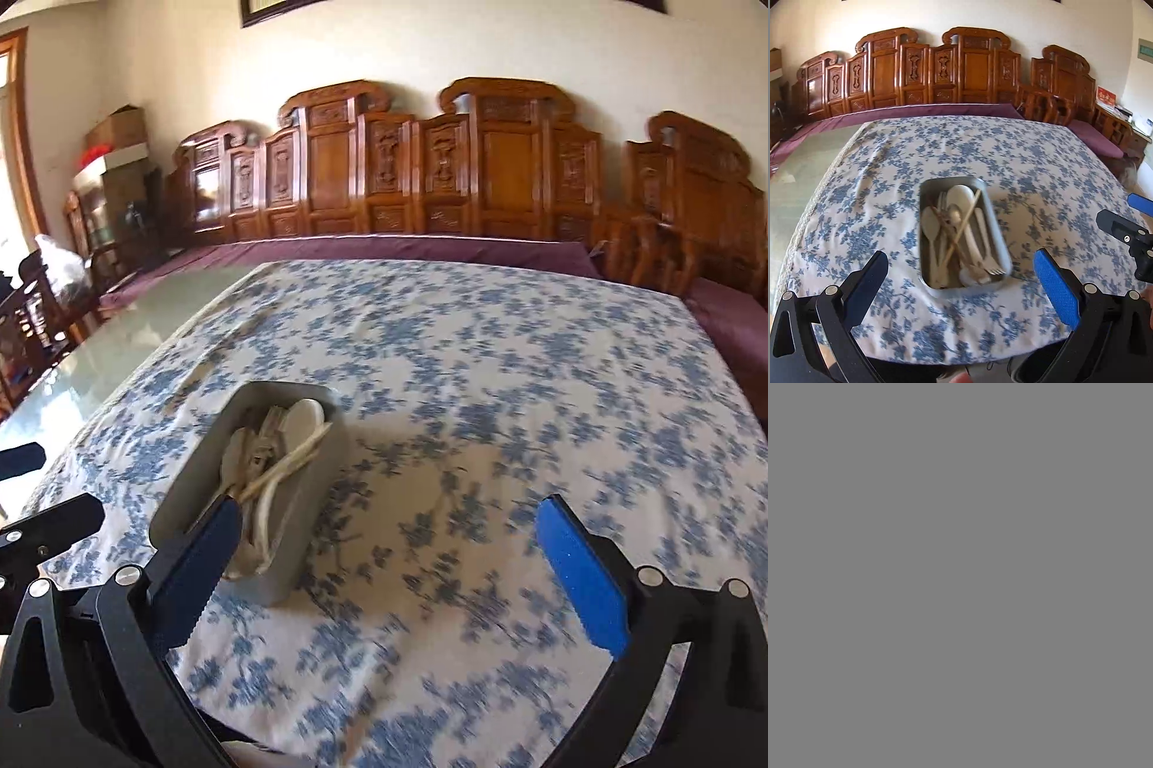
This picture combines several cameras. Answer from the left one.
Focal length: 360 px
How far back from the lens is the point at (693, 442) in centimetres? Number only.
30.7
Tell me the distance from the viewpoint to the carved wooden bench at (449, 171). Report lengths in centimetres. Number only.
117.9
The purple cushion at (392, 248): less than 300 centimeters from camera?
yes
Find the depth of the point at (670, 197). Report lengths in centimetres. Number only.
90.4
